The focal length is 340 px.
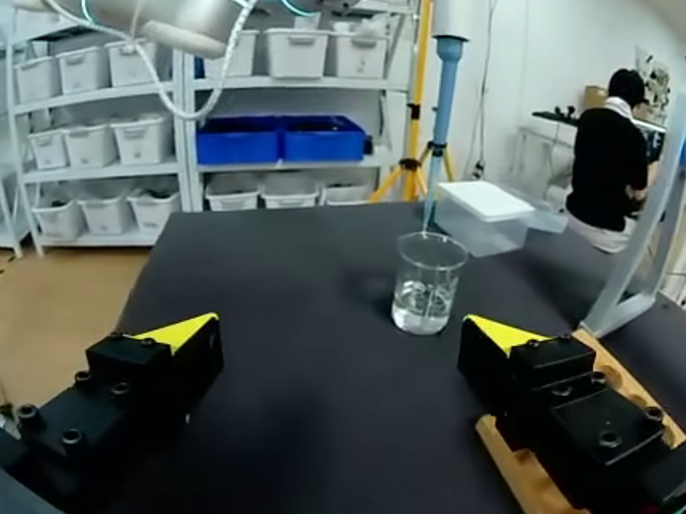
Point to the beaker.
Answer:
(428, 282)

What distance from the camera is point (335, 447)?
0.213 metres

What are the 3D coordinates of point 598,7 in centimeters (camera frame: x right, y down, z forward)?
(261.1, -233.0, 191.8)

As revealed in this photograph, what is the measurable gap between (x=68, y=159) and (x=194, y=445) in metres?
2.000

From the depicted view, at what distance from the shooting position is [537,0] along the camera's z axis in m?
1.847

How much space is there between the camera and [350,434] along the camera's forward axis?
0.731 feet

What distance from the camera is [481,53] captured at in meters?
2.002

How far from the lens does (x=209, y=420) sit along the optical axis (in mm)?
220

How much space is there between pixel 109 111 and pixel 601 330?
243.9cm

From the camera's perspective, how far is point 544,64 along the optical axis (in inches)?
84.37

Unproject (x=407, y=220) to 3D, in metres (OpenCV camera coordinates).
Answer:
(0.106, -0.059, 0.544)

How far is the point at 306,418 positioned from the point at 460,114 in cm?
244.9

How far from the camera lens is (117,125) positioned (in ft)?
4.378

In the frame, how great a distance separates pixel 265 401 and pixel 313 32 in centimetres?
150.1

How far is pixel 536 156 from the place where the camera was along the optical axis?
7.949 ft

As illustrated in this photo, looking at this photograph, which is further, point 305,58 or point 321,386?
point 305,58

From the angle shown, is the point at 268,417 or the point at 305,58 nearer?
the point at 268,417
